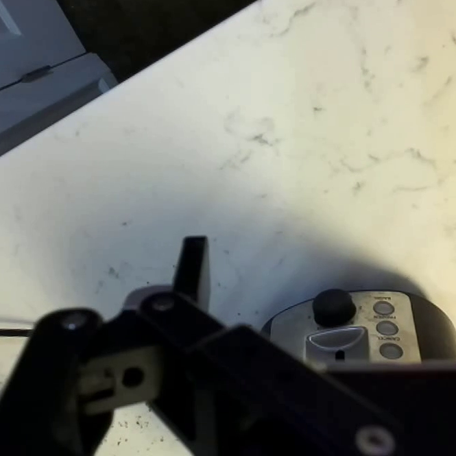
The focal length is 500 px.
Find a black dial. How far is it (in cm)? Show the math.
Position in the image: (334, 309)
Edges: (312, 311), (353, 303)
Size in pixels = sqrt((353 - 312)^2 + (311 - 303)^2) = 42 px
Real size ≈ 2.7 cm
Distance = focal length * real size / size in pixels = 500 * 2.7 / 42 = 32.1 cm
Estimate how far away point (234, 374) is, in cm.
8.6
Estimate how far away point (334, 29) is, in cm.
30.0
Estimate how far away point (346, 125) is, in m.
0.325
